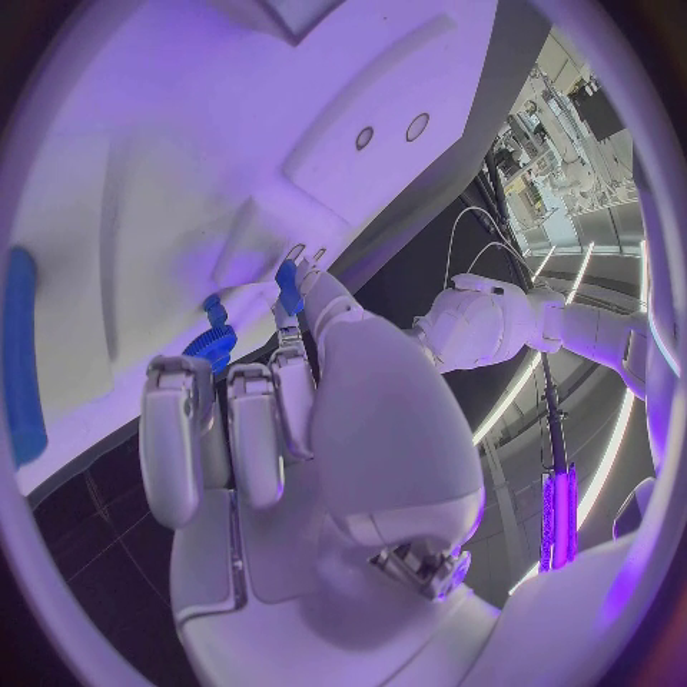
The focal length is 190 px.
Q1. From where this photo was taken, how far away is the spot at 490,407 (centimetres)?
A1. About 100.5 cm.

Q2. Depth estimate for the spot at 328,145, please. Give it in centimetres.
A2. About 7.4 cm.

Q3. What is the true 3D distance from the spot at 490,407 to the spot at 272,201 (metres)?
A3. About 1.441 m.

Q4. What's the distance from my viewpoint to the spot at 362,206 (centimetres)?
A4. About 15.7 cm.

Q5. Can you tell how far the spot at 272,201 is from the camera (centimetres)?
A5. About 8.9 cm.

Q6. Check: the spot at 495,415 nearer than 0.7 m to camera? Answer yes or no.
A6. No.

